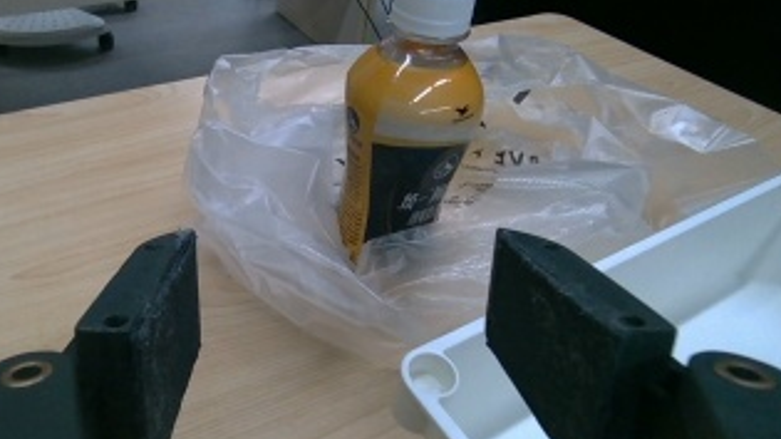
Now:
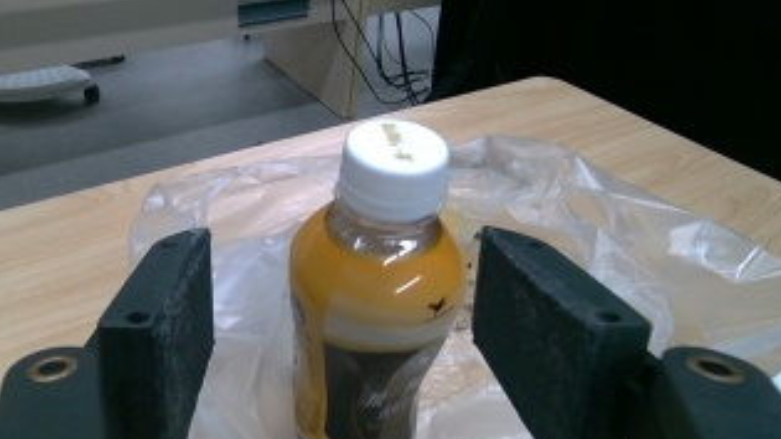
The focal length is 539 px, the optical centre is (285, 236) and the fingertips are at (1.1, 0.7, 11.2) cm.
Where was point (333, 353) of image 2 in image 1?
[379, 153]
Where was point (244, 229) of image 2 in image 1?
[291, 103]
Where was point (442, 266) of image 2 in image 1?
[467, 80]
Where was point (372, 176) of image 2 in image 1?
out of view
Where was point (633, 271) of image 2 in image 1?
[619, 151]
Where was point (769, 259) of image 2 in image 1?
[734, 133]
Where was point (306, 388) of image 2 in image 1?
[351, 200]
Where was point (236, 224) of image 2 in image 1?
[283, 101]
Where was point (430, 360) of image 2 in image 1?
[452, 169]
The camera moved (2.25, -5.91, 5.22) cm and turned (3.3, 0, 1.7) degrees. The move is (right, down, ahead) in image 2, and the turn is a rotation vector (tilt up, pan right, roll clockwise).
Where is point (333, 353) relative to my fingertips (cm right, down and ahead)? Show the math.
Match in image 1: (379, 153)
Lens distortion: small
With the camera's turn undone = (379, 153) rotated by (-3.3, 0, -1.7) degrees = (376, 182)
Shift in y = 182 - 353 = -171 px
Pixels from centre = 182 - 236 = -54 px
Depth = (focal length * move down - pixels from centre * move ahead) / shift = (539 * (-5.91) - (-54) * 5.22) / (-171) = (-3185.49 - (-281.88)) / (-171) = -2903.61 / (-171) = 17.0 cm
Right of the camera = (x - centre x) * depth / focal length = (333 - 285) * 17.0 / 539 = 1.5 cm
Down from the camera = (y - centre y) * depth / focal length = (353 - 236) * 17.0 / 539 = 3.7 cm
Offset = (right, down, depth) - fingertips = (1.5, 3.7, 17.0) - (1.1, 0.7, 11.2) = (0.4, 3.0, 5.8) cm
Would closing now pinch that exact spot? no
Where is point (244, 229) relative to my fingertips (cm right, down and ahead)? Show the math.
Match in image 1: (291, 103)
Lens distortion: small
With the camera's turn undone = (291, 103) rotated by (-3.3, 0, -1.7) degrees = (287, 135)
Shift in y = 135 - 229 = -94 px
Pixels from centre = 135 - 236 = -101 px
Depth = (focal length * move down - pixels from centre * move ahead) / shift = (539 * (-5.91) - (-101) * 5.22) / (-94) = (-3185.49 - (-527.22)) / (-94) = -2658.27 / (-94) = 28.3 cm
Right of the camera = (x - centre x) * depth / focal length = (244 - 285) * 28.3 / 539 = -2.2 cm
Down from the camera = (y - centre y) * depth / focal length = (229 - 236) * 28.3 / 539 = -0.4 cm
Offset = (right, down, depth) - fingertips = (-2.2, -0.4, 28.3) - (1.1, 0.7, 11.2) = (-3.3, -1.1, 17.1) cm
Would closing now pinch that exact spot? no
